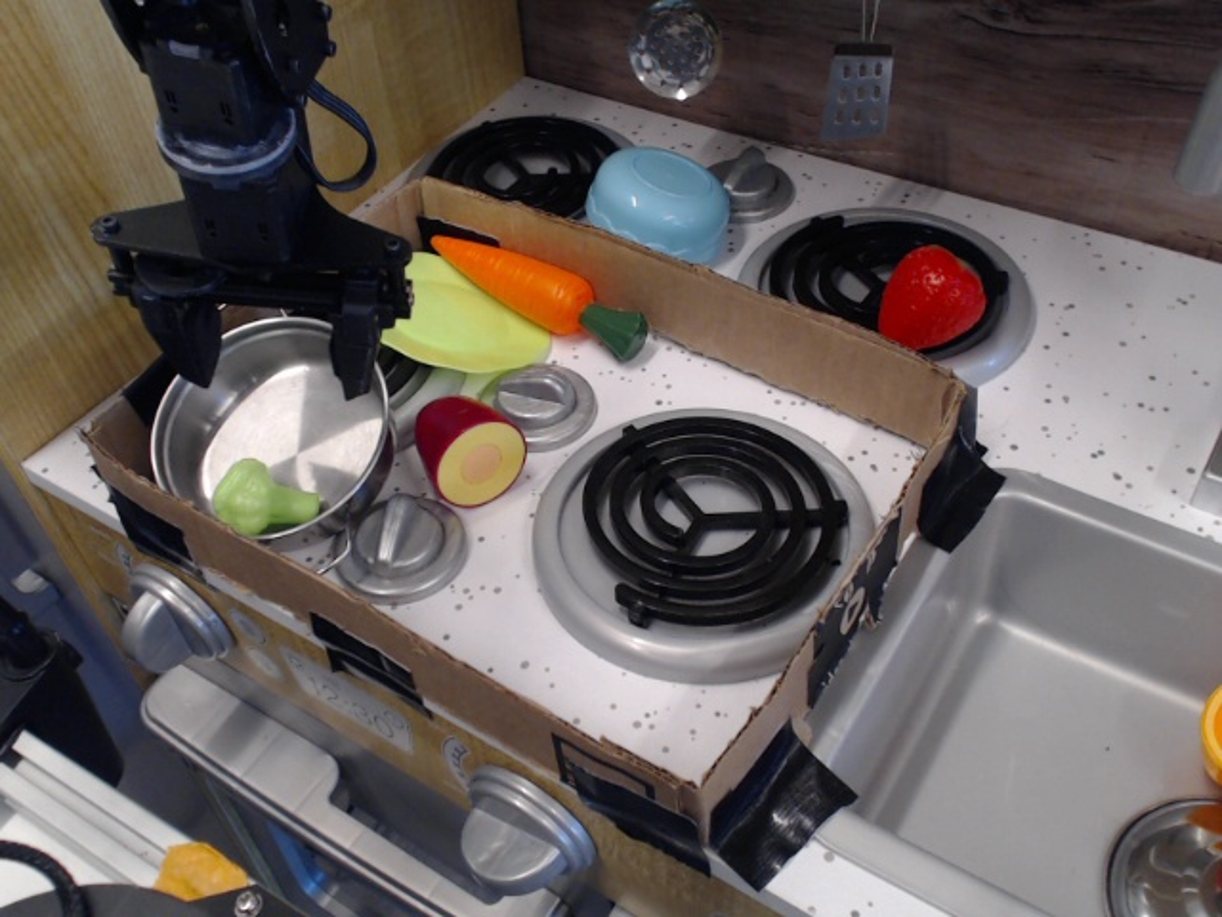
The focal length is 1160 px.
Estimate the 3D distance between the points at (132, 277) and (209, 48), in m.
0.108
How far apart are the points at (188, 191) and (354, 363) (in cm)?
8.2
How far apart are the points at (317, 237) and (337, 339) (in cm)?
3.5
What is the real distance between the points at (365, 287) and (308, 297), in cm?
2.2
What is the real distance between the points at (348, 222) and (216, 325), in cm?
7.9
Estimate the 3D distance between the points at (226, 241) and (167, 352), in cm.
6.2
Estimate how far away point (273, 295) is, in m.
0.392
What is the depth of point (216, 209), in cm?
35.3
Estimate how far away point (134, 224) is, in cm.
37.8
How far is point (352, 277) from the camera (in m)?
0.386
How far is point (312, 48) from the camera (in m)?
0.336
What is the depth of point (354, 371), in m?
0.408
